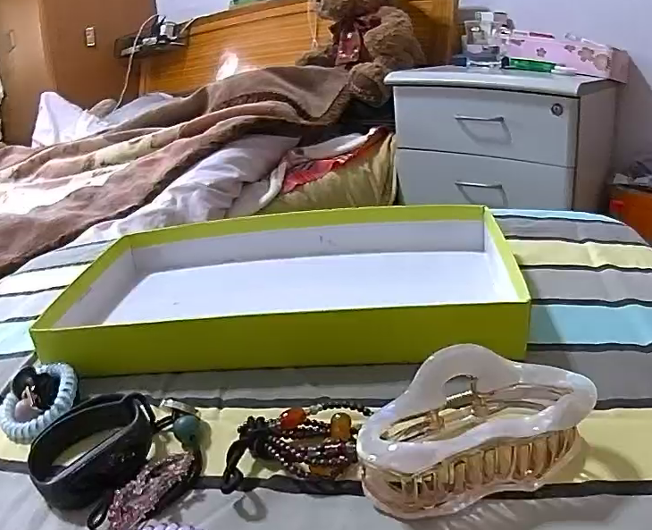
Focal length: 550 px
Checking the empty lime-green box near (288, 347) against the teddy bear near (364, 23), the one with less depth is the empty lime-green box.
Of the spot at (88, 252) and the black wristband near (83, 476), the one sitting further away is the spot at (88, 252).
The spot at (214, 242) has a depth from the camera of 41.9 cm.
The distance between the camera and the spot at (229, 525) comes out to 18.6 cm.
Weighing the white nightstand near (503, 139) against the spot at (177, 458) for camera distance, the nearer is the spot at (177, 458).
